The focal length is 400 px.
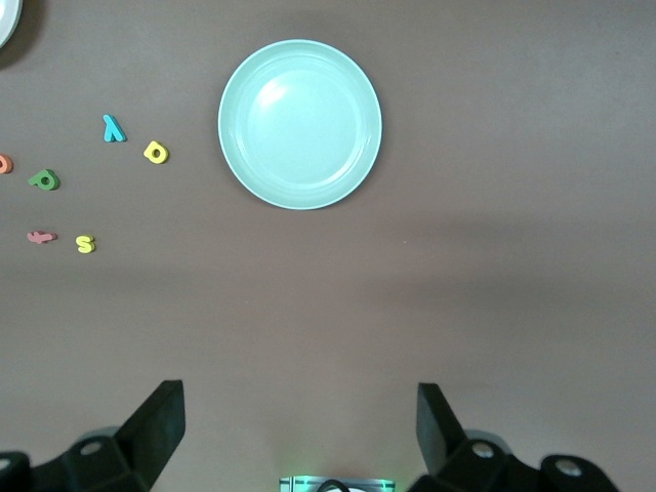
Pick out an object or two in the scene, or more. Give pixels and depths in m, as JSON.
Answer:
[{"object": "green plate", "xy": [299, 124], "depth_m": 0.499}]

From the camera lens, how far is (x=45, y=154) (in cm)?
51.5

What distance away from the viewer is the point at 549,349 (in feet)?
1.968

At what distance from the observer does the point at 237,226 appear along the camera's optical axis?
545mm

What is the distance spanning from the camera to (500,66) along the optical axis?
1.594ft

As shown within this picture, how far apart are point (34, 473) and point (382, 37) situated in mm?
507

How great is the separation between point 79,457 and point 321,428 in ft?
1.957

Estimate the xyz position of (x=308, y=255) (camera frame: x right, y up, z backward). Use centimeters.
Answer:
(-3.2, -1.1, -55.7)

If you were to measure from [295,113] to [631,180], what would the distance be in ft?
1.495

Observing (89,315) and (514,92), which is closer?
(514,92)

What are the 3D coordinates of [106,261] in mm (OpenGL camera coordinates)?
(-319, -20, -560)

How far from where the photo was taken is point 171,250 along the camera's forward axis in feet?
1.822

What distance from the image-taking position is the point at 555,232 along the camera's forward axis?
54.7 centimetres

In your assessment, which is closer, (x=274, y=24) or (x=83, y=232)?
(x=274, y=24)

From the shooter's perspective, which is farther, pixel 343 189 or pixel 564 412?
pixel 564 412

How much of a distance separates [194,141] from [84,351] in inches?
14.51

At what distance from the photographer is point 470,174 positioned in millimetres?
524

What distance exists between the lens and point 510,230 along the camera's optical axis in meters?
0.547
